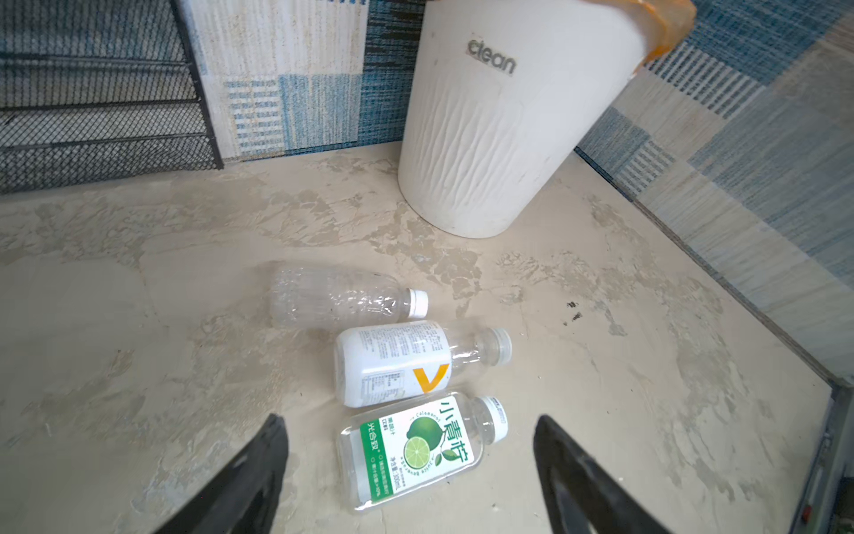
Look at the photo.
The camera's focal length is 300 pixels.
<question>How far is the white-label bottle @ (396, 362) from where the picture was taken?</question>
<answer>262 mm.</answer>
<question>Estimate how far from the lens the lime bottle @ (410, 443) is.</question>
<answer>254 mm.</answer>
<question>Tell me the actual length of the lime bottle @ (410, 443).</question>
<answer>153 mm.</answer>
